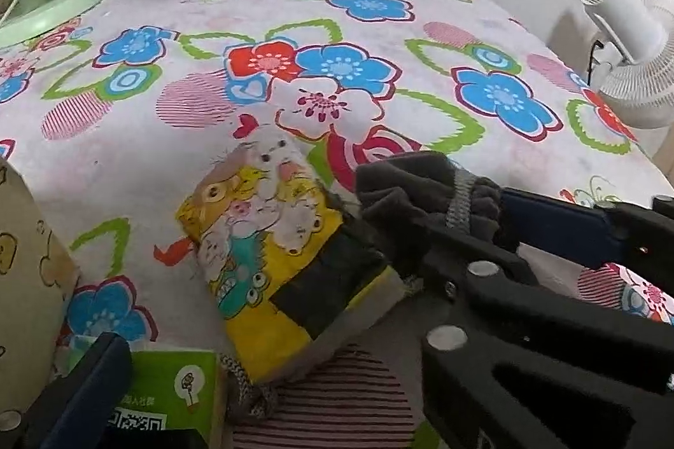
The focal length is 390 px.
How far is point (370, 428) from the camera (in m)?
0.110
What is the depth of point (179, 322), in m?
0.134
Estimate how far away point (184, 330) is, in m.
0.132
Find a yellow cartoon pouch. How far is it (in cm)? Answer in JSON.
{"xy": [298, 278], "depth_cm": 10.6}
